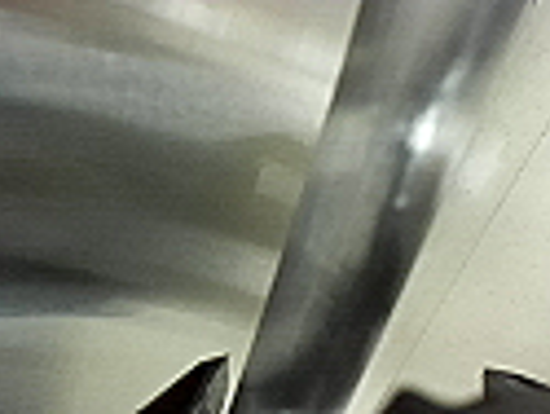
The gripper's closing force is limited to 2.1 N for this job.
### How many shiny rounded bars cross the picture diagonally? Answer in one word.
One

### What's the camera depth reading for the handle bar @ 367,222? Answer in a sentence.
Measured from the camera, the handle bar @ 367,222 is 11 centimeters away.

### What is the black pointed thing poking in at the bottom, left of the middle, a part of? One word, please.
Gripper

### What's the distance to the point at 402,107 from the camera position? Answer in a sentence.
In camera coordinates, the point at 402,107 has a depth of 10 centimeters.

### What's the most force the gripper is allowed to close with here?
2.1 N

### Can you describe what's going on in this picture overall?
This is a blurry close-up of a shiny, rounded metal bar running diagonally across the view. To its left is a broad, smeary grey metallic-looking surface, with a pale surface on the right. Dark gripper tips poke in along the bottom edge.

### Tell me the distance between the camera and the point at 402,332. Answer in a sentence.
The camera is separated from the point at 402,332 by 76 centimeters.

